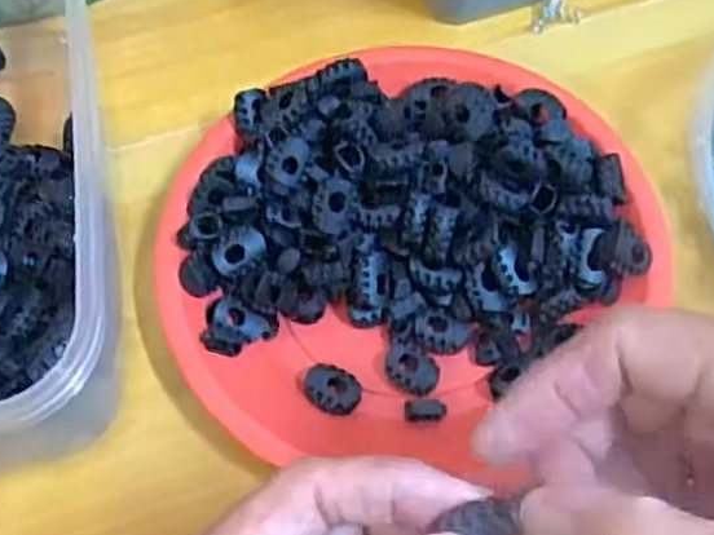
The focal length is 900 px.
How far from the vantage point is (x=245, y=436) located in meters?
0.329

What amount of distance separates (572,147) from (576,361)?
0.533 ft

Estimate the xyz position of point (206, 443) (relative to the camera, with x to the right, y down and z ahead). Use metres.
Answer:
(-0.059, 0.069, 0.353)

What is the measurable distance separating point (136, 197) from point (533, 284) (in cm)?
17.8

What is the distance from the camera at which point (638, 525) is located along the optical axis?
186 millimetres

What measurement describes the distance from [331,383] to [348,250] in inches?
2.06

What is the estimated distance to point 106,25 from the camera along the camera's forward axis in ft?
1.476

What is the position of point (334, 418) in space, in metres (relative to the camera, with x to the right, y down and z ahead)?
(-0.009, 0.058, 0.346)

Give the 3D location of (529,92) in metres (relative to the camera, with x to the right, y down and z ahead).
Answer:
(0.074, -0.075, 0.386)

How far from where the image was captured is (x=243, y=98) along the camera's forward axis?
0.381 metres

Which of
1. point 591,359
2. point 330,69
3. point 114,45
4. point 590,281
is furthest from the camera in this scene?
point 114,45

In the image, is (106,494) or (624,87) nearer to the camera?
(106,494)

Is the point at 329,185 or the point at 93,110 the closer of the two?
the point at 93,110

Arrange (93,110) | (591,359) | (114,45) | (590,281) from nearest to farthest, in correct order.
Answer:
(591,359), (93,110), (590,281), (114,45)

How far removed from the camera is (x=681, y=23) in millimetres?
435

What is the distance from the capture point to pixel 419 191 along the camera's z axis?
13.98 inches

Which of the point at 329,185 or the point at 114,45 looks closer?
the point at 329,185

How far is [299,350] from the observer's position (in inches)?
14.29

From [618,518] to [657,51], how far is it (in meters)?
0.301

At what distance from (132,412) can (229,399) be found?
0.143 ft

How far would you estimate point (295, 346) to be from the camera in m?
0.363

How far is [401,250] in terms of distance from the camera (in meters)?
0.359

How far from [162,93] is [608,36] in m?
0.216
